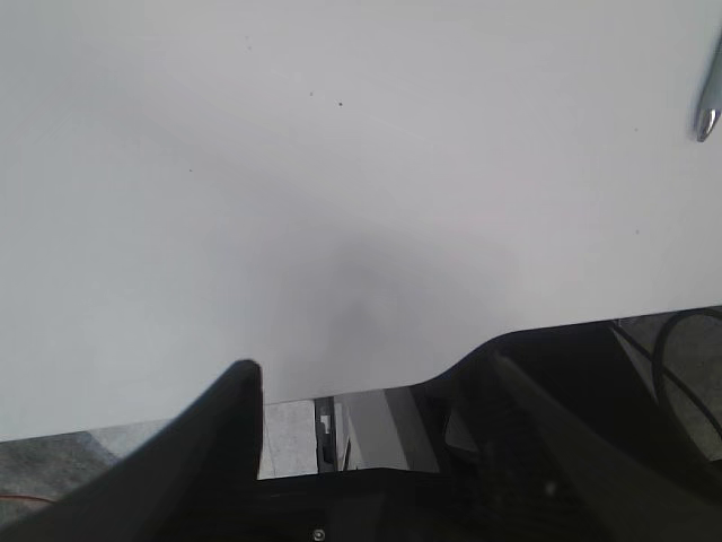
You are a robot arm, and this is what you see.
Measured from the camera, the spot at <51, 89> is 262 mm away.
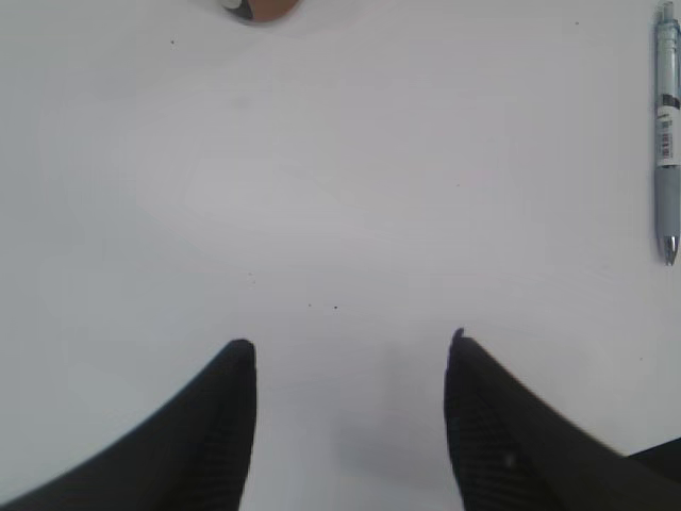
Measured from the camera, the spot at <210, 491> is 85 mm away.
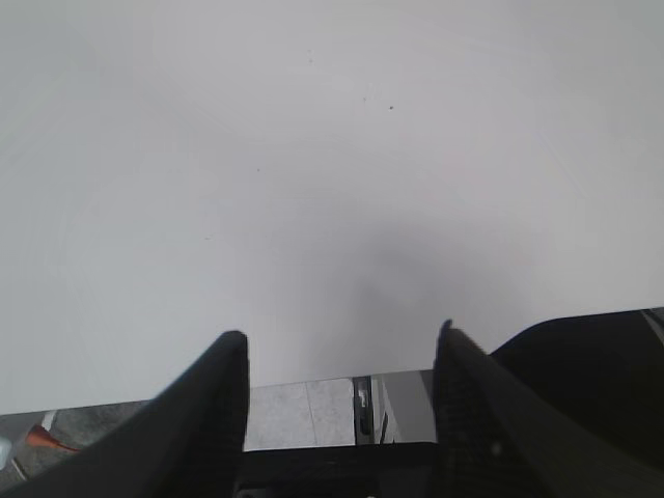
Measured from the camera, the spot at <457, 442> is 103 mm away.
